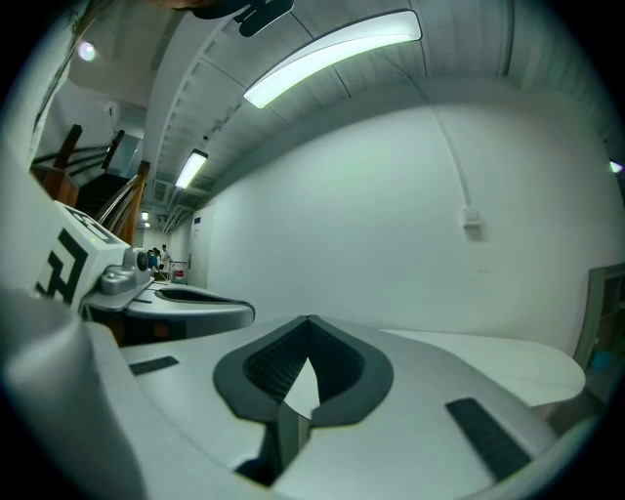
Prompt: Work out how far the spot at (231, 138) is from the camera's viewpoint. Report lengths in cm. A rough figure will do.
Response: Roughly 145 cm.

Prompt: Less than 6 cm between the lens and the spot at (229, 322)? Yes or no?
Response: No.

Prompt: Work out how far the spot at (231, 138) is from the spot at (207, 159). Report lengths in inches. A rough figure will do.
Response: Roughly 27 in.

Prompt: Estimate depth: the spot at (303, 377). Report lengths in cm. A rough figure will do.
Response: Roughly 36 cm.

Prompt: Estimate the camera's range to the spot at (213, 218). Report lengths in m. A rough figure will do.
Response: Roughly 2.15 m.

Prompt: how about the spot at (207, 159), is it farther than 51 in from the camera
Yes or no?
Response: Yes.

